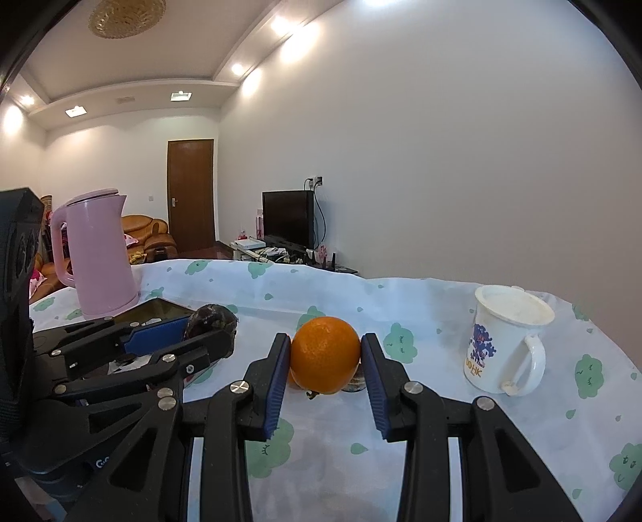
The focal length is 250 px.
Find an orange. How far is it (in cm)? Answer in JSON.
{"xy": [326, 347], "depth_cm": 10.9}
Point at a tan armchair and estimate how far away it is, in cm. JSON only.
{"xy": [150, 231], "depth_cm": 305.3}
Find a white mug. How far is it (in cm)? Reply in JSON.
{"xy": [509, 318], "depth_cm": 17.2}
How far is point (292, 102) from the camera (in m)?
1.883
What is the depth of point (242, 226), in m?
3.180
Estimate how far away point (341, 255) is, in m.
1.771
